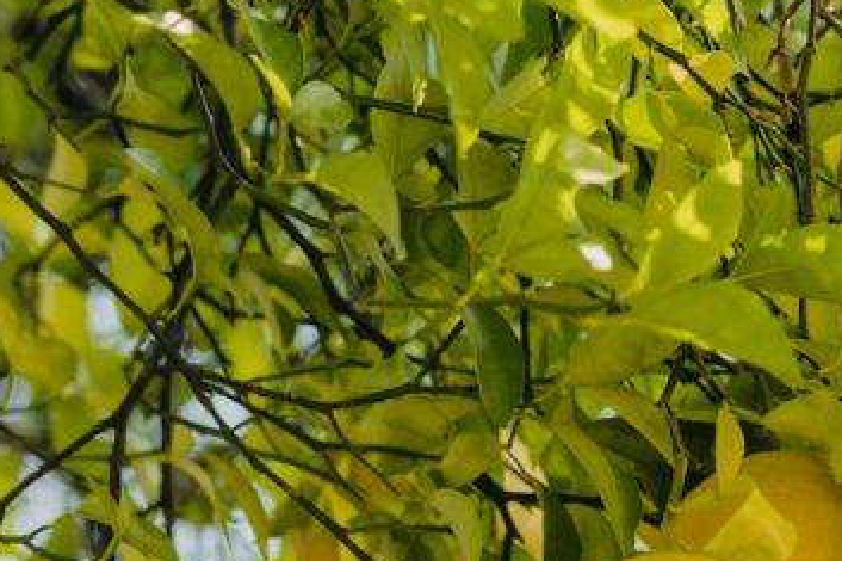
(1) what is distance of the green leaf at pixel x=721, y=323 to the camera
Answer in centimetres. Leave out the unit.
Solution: 119.5
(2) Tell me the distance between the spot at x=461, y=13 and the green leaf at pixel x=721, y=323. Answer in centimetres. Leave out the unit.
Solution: 13.2
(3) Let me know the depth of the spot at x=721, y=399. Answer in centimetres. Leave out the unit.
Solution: 132.0
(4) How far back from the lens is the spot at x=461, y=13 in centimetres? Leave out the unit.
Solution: 119.0
